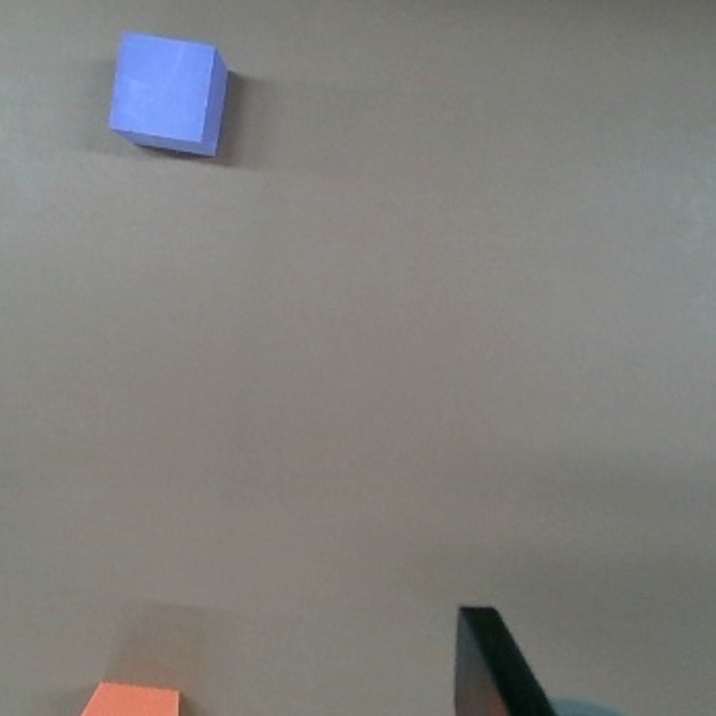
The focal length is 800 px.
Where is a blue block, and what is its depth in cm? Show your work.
Position in the image: (169, 83)
Opposite edges: (113, 86), (223, 101)
Span in the image = sqrt((223 - 113)**2 + (101 - 86)**2) = 111 px
Real span ~ 6.9 cm
Distance from the camera = focal length * real span / span in the image = 800 * 6.9 / 111 = 49.7 cm
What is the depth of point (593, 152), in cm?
53.1
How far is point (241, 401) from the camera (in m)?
0.560
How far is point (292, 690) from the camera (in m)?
0.575
